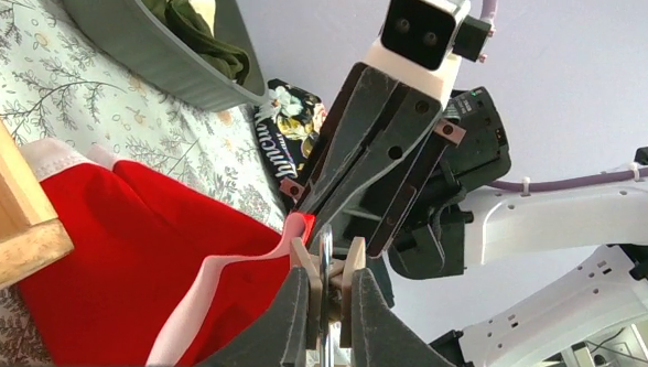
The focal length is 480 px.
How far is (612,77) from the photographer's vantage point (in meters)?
0.70

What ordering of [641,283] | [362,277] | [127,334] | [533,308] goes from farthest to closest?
1. [533,308]
2. [641,283]
3. [127,334]
4. [362,277]

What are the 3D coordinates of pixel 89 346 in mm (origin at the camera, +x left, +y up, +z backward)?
(106, -74, -212)

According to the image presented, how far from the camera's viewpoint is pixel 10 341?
21.7 cm

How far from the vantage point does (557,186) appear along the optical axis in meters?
0.40

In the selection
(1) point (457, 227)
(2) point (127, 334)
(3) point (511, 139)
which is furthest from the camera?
(3) point (511, 139)

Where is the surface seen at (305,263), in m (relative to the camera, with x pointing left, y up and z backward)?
(0.005, -0.024, -0.143)

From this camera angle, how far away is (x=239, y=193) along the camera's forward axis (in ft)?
1.71

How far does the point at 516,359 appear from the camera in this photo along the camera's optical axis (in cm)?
47.8

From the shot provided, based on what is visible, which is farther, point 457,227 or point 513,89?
point 513,89

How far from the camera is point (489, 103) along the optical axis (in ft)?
1.14

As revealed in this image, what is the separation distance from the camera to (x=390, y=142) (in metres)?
0.26

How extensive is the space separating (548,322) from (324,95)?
18.01 inches

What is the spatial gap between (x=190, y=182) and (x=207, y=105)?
0.358 ft

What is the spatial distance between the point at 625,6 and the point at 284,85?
49.3cm

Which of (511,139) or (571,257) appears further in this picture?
(571,257)

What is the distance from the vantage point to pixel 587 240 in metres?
0.40

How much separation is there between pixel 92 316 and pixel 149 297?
26 mm

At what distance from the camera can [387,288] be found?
29.78 inches

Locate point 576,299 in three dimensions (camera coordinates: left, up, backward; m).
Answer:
(-0.253, -0.116, -0.457)

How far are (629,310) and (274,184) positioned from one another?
16.82 inches

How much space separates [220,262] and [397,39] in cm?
17.6
